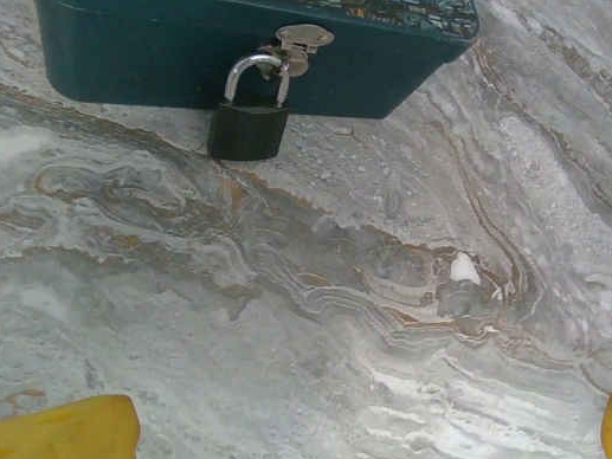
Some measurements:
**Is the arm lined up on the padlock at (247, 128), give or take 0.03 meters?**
nope

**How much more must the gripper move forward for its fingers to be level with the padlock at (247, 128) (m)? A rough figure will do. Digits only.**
0.13

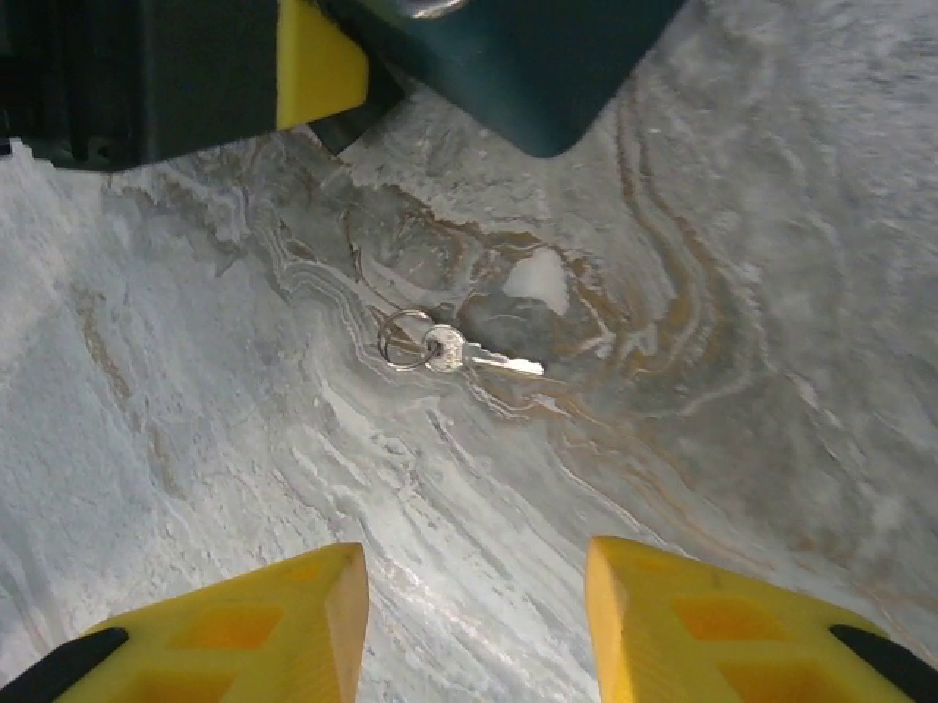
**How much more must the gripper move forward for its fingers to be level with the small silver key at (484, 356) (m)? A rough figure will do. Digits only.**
0.09

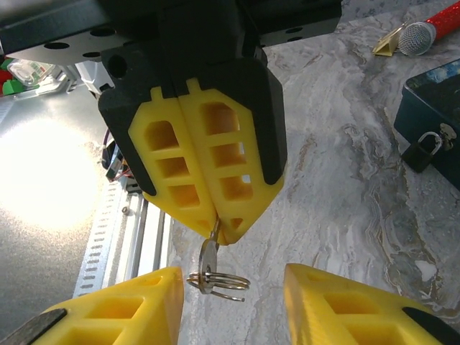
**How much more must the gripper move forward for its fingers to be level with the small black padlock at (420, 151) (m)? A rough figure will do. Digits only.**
0.25

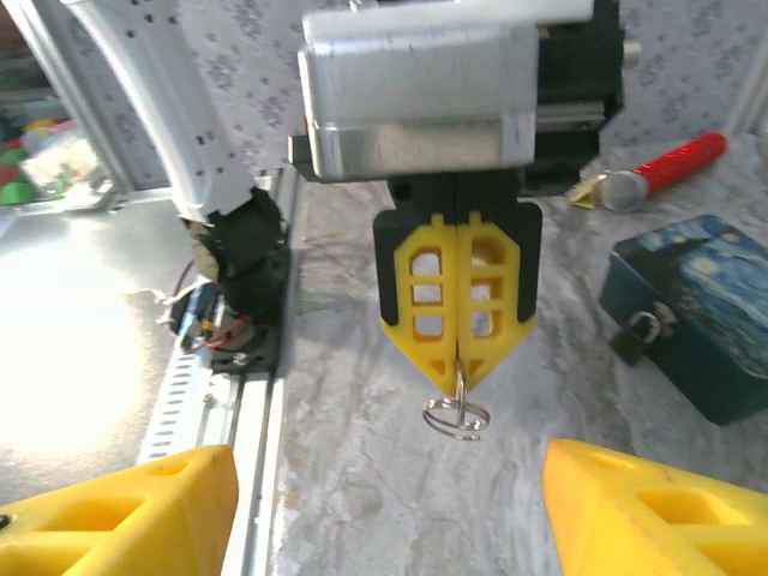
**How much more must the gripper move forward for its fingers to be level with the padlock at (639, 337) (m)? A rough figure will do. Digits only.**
0.30

